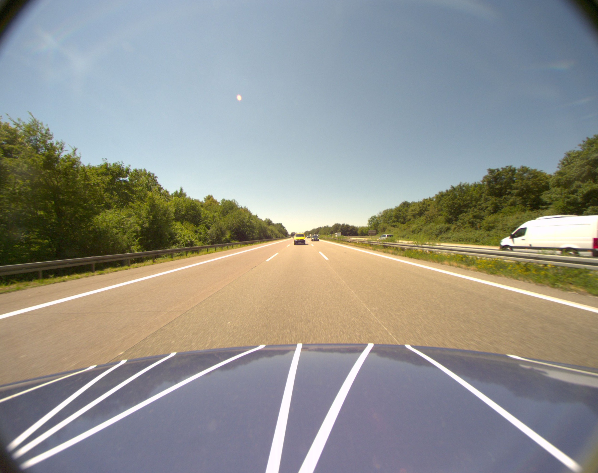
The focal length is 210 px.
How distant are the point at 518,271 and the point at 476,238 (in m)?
34.4

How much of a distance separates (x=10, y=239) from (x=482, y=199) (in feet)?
206

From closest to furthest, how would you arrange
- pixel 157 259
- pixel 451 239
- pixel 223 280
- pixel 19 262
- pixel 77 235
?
pixel 223 280 → pixel 19 262 → pixel 77 235 → pixel 157 259 → pixel 451 239

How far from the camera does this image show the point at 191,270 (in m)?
10.7

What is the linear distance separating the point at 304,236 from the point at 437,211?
42.2 m

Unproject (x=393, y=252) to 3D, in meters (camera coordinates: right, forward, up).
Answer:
(7.45, 16.80, -1.10)

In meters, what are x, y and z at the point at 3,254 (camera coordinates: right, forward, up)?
(-13.29, 9.41, -0.71)

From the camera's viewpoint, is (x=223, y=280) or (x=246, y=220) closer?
(x=223, y=280)

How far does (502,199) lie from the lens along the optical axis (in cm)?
3735

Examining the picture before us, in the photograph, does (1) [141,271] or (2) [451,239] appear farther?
(2) [451,239]

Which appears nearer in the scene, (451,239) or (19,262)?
(19,262)

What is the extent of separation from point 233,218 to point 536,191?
57.2 m

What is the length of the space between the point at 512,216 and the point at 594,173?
8808 mm

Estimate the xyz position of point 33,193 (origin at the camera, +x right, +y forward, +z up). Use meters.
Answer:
(-13.15, 10.35, 2.22)

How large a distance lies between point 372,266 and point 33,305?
11.8 meters

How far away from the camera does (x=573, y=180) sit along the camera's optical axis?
25.3 m

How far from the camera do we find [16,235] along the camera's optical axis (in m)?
11.2

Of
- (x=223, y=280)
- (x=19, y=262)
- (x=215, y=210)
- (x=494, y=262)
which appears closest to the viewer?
(x=223, y=280)

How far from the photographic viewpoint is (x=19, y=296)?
256 inches

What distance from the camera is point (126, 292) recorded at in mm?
6676

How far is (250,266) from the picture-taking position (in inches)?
457

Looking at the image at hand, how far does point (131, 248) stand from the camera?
53.1ft

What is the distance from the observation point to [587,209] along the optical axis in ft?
78.7
